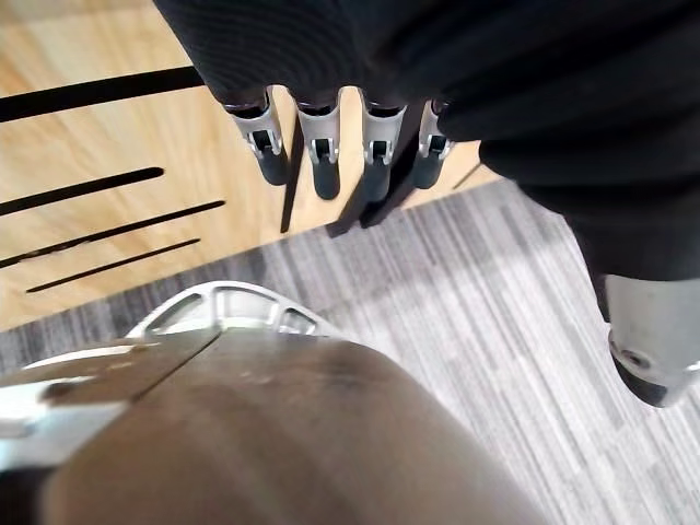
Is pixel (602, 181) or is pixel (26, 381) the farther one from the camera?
Pixel (26, 381), it's more distant.
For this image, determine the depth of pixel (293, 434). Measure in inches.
I'd estimate 3.8 inches.
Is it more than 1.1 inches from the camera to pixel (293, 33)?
Yes.
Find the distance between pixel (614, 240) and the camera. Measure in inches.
Estimated at 3.4 inches.
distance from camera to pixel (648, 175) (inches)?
About 2.5 inches.
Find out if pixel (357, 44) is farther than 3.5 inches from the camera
No.
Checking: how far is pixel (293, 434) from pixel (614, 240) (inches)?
About 4.0 inches apart.
